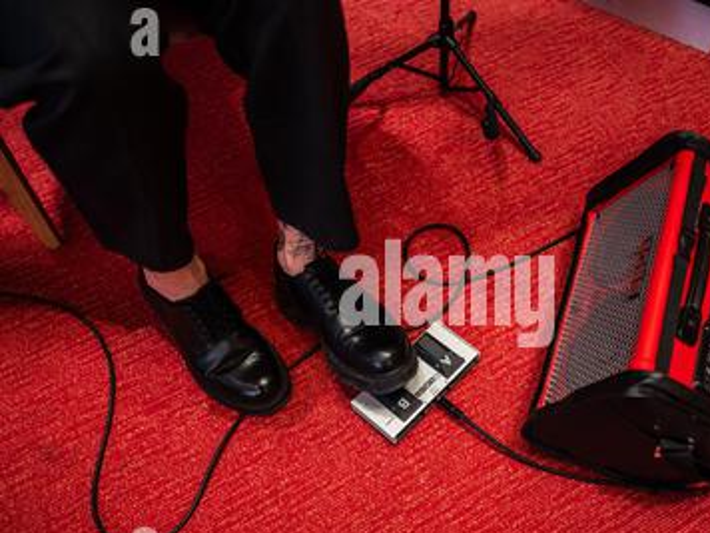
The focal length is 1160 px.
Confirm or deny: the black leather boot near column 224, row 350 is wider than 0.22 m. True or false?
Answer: false
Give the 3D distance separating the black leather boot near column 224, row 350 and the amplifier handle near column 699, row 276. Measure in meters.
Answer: 0.65 m
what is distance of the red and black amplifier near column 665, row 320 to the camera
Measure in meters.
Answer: 1.44 m
